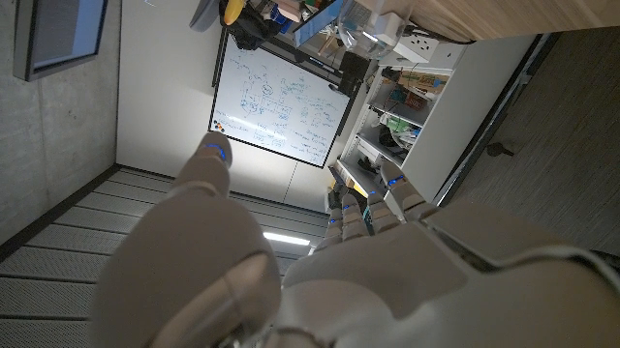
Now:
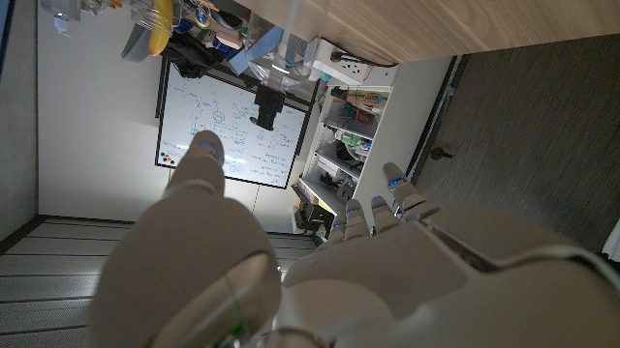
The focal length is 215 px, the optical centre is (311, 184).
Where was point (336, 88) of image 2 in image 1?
[388, 68]
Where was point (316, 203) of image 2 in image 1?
[351, 186]
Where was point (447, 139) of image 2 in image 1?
[510, 134]
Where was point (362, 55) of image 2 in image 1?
[436, 30]
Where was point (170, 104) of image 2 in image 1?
[224, 75]
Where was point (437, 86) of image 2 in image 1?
[508, 72]
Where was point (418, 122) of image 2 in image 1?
[477, 112]
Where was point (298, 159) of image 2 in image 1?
[339, 139]
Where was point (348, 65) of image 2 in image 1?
[417, 40]
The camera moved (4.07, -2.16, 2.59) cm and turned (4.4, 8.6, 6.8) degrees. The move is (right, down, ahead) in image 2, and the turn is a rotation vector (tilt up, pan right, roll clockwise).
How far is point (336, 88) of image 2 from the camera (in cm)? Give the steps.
Match in image 1: (388, 68)
Lens distortion: small, but non-square pixels can throw off triangulation
Depth by eye ~ 206.1 cm
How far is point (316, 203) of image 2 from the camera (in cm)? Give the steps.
Match in image 1: (351, 186)
Lens distortion: small
Corrected for the turn = (351, 186) rotated by (-4.4, -8.6, -6.8) degrees = (319, 200)
Shift in x = 319 - 316 = 3 px, too small to triangulate
Depth by eye ~ 229.2 cm
